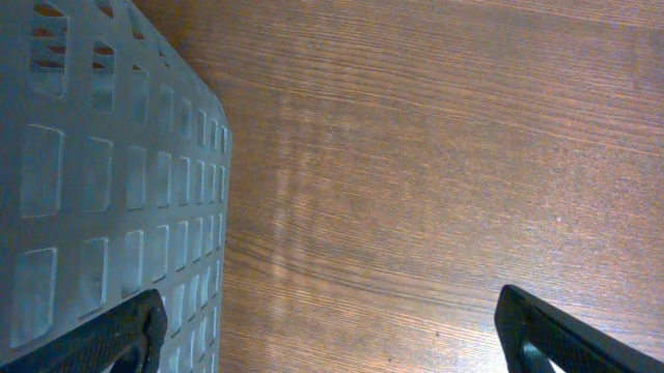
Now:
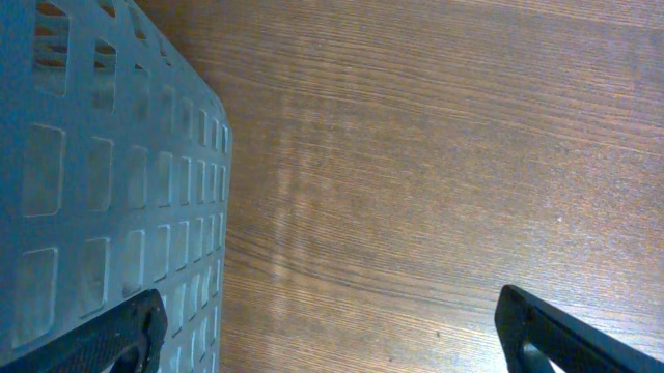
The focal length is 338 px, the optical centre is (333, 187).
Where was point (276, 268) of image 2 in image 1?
[275, 269]
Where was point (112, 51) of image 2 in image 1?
[110, 51]
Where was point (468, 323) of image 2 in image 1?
[467, 323]
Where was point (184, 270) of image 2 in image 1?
[183, 271]
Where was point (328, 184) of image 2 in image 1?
[327, 185]
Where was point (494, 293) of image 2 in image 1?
[493, 293]
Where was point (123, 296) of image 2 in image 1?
[122, 297]
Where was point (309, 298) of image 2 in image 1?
[308, 299]
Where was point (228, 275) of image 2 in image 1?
[227, 275]
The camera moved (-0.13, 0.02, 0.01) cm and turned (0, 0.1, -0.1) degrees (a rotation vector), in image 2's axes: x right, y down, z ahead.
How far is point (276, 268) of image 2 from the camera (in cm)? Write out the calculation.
Same point in image 1: (275, 269)
Lens distortion: small
Without the rotation = (275, 269) rotated by (0, -0.1, 0.1) degrees = (274, 269)
Shift in x = 274 - 276 = -2 px, too small to triangulate
Estimated depth: about 30.9 cm
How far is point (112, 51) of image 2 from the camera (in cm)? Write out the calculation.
Same point in image 1: (110, 51)
Lens distortion: small
Without the rotation = (110, 51) rotated by (0, -0.1, 0.1) degrees = (109, 50)
Shift in x = 109 - 112 = -3 px, too small to triangulate
Estimated depth: about 12.8 cm
